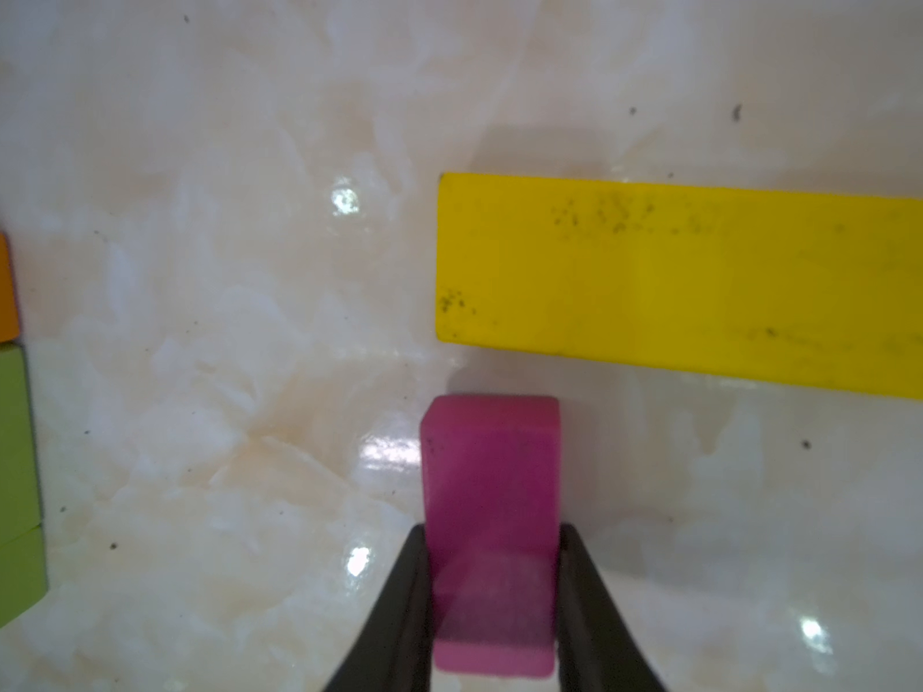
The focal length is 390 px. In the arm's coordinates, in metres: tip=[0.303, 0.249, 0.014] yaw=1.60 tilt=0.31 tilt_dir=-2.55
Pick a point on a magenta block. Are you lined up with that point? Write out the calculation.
Magenta block: at (490, 473)
Going straight down, the gripper lands at: (509, 555)
Error right in the picture: about -0.002 m
Error up in the picture: about 0.027 m
Picture right, in the arm's axes = (cos(yaw), sin(yaw)) = (cos(1.60), sin(1.60)) = (-0.029, 1.000)
Picture up, in the arm's axes = (-sin(yaw), cos(yaw)) = (-1.000, -0.029)
Move = error right * picture right + error up * picture up = -0.002 * (-0.029, 1.000) + 0.027 * (-1.000, -0.029) = (-0.027, -0.003) m
New position = tip + move = (0.303, 0.249) + (-0.027, -0.003) = (0.276, 0.246) m
Length of the move = sqrt((-0.027)^2 + (-0.003)^2) = 0.027 m
Lined up (within 0.02 m)? 0.027 >= 0.02, so no
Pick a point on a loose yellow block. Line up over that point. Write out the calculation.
Loose yellow block: at (731, 287)
Going straight down, the gripper lands at: (509, 555)
Error right in the picture: about 0.040 m
Error up in the picture: about 0.063 m
Picture right, in the arm's axes = (cos(yaw), sin(yaw)) = (cos(1.60), sin(1.60)) = (-0.029, 1.000)
Picture up, in the arm's axes = (-sin(yaw), cos(yaw)) = (-1.000, -0.029)
Move = error right * picture right + error up * picture up = 0.040 * (-0.029, 1.000) + 0.063 * (-1.000, -0.029) = (-0.064, 0.038) m
New position = tip + move = (0.303, 0.249) + (-0.064, 0.038) = (0.239, 0.287) m
Length of the move = sqrt((-0.064)^2 + 0.038^2) = 0.074 m
Lined up before moving (within 0.02 m)? 0.074 >= 0.02, so no
